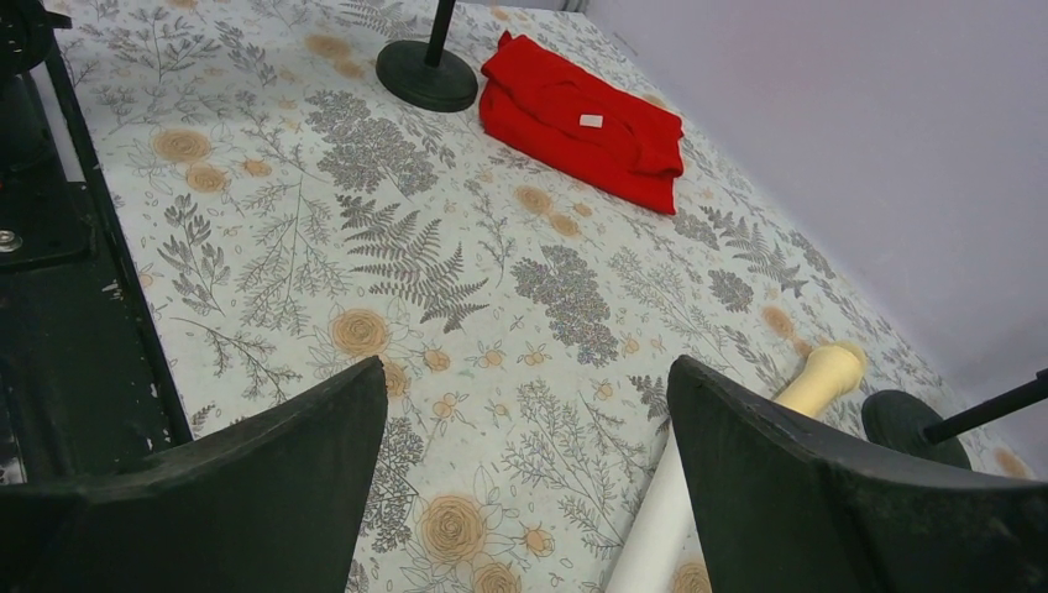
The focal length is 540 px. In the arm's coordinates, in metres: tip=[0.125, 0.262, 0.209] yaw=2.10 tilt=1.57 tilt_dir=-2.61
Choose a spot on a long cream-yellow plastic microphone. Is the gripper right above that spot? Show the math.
Long cream-yellow plastic microphone: pixel (834, 367)
Going straight down, the gripper lands at: (404, 556)
Error right in the picture ≈ 0.357 m
Error up in the picture ≈ 0.182 m
Picture right, in the arm's axes = (cos(yaw), sin(yaw)) = (cos(2.10), sin(2.10)) = (-0.505, 0.863)
Picture up, in the arm's axes = (-sin(yaw), cos(yaw)) = (-0.863, -0.505)
Move = error right × picture right + error up × picture up = 0.357 × (-0.505, 0.863) + 0.182 × (-0.863, -0.505) = (-0.337, 0.216) m
Goal = tip + move = (0.125, 0.262) + (-0.337, 0.216) = (-0.212, 0.478) m
Distance to move = √((-0.337)² + 0.216²) = 0.400 m
Lined up (within 0.02 m)? 0.400 ≥ 0.02, so no
